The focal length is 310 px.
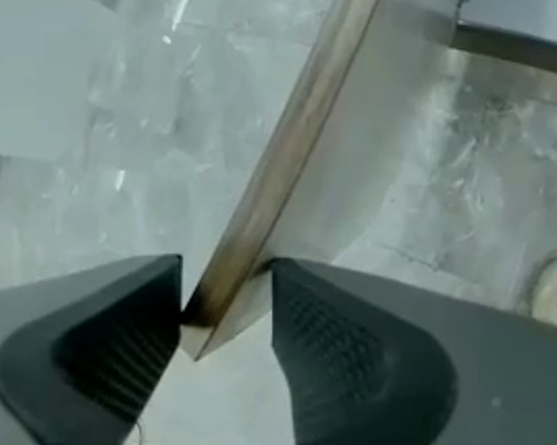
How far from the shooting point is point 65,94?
1052 millimetres

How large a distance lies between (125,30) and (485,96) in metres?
1.270

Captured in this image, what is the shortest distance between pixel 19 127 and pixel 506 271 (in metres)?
1.611

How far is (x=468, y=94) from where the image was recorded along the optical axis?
2.034ft

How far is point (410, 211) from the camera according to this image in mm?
708

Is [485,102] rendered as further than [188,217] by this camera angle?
No

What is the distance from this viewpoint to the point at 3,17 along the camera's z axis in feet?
2.247

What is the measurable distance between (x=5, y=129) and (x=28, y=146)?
128 millimetres

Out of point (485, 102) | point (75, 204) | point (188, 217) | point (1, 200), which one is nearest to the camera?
point (485, 102)

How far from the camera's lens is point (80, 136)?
1152mm

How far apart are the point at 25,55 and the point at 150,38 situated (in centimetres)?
50.7

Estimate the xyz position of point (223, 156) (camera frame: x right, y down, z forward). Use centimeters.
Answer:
(-15.6, -18.1, 87.6)

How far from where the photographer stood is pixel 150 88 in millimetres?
972

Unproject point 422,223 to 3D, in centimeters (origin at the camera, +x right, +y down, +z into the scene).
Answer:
(31.8, 1.5, 70.2)

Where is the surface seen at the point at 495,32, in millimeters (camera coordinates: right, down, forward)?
(368, -272, 403)

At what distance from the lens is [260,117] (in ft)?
2.683

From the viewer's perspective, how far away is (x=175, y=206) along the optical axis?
0.960 meters

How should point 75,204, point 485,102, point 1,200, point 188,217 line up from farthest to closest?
1. point 1,200
2. point 75,204
3. point 188,217
4. point 485,102

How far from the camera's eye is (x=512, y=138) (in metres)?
0.601

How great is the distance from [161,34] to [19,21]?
1.828 feet

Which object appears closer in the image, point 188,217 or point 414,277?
point 414,277

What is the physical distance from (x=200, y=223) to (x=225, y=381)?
1.551ft

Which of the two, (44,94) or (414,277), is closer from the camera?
(414,277)
